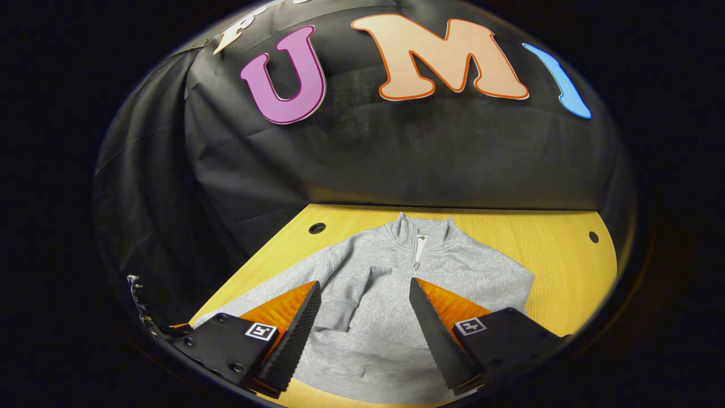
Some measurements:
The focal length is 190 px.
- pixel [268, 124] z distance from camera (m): 0.430
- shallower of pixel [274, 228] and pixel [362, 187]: pixel [362, 187]
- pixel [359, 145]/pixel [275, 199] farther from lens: pixel [275, 199]
